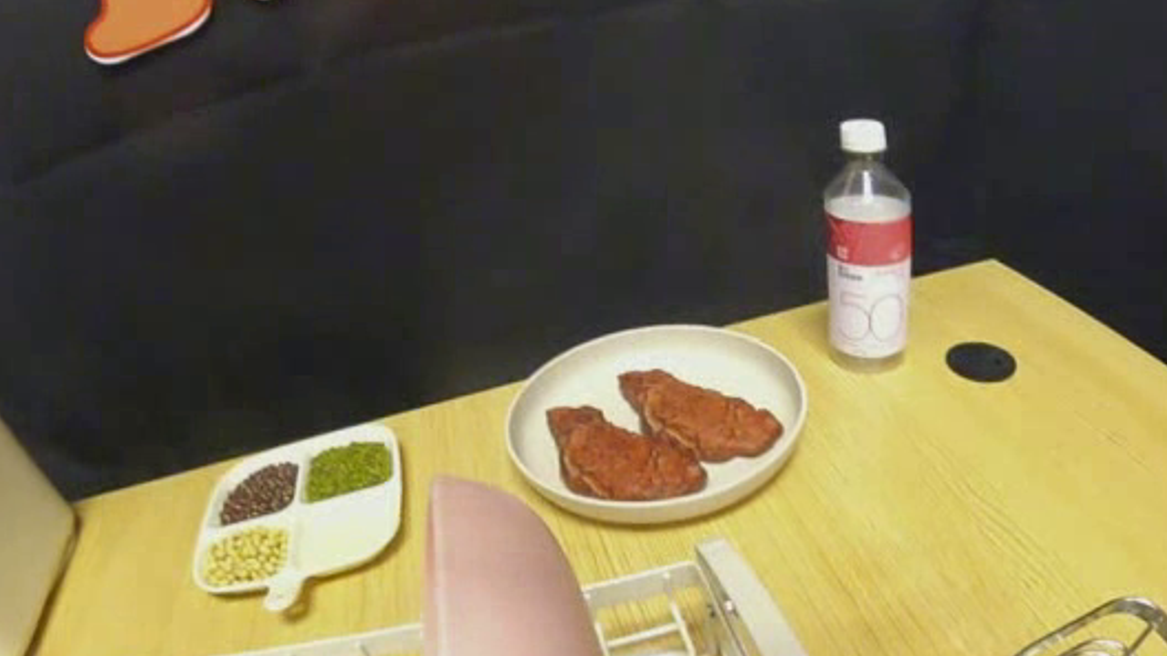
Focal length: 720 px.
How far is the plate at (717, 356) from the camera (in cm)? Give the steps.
True span ~ 18.8 cm
Edge pixels: (507, 425), (801, 425)
Span in the image = 801 - 507 = 294 px
Distance = focal length * true span / span in the image = 720 * 18.8 / 294 = 46.0 cm
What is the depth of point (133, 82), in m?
0.433
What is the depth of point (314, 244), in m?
0.540
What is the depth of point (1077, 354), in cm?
42.0
